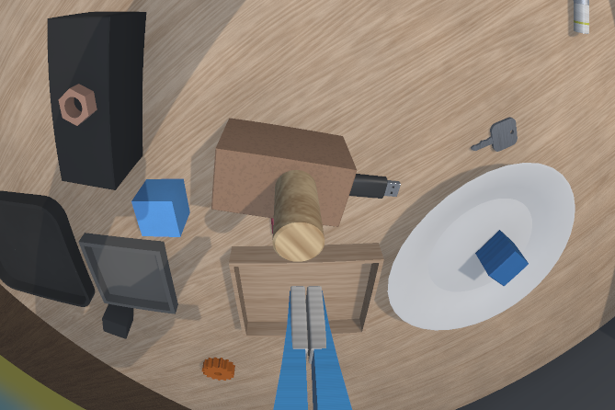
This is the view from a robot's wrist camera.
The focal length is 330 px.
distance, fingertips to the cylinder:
1.4 inches
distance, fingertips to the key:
8.3 inches
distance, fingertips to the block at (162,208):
5.5 inches
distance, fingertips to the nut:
6.3 inches
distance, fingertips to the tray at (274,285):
7.4 inches
